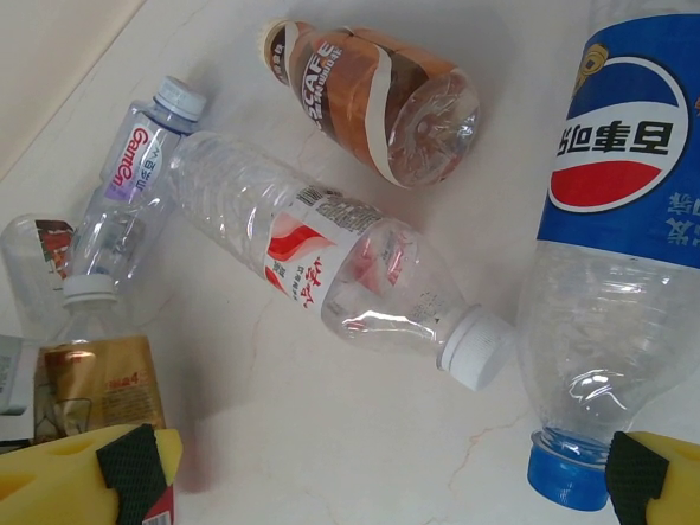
You point straight at the brown coffee bottle at (x=373, y=89) after moving 0.4 cm left and 5.7 cm up.
To point straight at the blue-capped Pepsi bottle at (x=628, y=213), the robot's hand shifts in its camera picture up.
Of the small Ganten bottle at (x=132, y=178) and the red label at (x=310, y=251), the fingers are closer to the red label.
For the fingertips to be even with the blue-capped Pepsi bottle at (x=628, y=213), the arm must advance 7.6 cm.
Relative to the jaws, the side-to-side position of the blue-capped Pepsi bottle at (x=628, y=213) is 7.9 cm right.
The brown coffee bottle at (x=373, y=89) sits 20.0 cm from the camera.
